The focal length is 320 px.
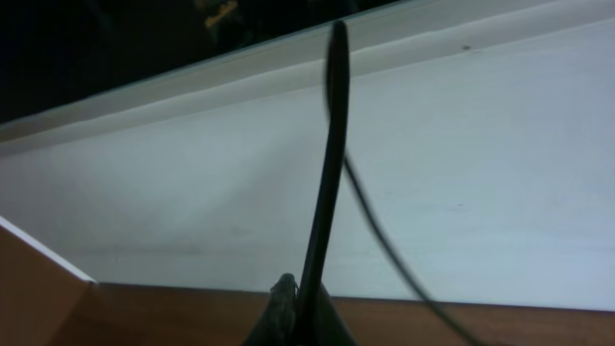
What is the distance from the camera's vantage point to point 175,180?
406 mm

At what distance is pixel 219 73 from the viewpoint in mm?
309

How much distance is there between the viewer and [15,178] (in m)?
0.495

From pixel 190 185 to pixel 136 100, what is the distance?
0.383 ft

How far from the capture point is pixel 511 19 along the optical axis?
8.26 inches

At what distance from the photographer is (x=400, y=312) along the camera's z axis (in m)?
0.469

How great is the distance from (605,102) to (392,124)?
145mm

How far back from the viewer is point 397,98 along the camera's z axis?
0.262 metres

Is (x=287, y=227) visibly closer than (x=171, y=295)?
Yes

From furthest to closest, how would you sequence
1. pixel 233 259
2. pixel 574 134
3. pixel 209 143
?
pixel 233 259, pixel 209 143, pixel 574 134

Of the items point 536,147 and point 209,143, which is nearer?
point 536,147

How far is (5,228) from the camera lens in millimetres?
605

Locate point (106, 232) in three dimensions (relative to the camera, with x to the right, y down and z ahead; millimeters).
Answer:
(-348, 103, 552)

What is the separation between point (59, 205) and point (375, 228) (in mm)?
512

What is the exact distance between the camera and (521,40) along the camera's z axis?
21.4 cm

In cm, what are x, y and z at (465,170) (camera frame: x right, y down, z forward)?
(14.4, -0.2, 29.4)

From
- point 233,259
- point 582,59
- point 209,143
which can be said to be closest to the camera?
point 582,59

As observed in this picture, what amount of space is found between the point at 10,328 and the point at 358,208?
698 mm

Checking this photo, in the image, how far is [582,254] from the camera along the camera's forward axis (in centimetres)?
33.2

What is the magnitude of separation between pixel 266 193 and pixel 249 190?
2.2cm

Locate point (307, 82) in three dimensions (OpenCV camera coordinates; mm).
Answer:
(0, -77, 273)

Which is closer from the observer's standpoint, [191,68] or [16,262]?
[191,68]

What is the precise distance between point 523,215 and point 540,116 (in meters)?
0.115
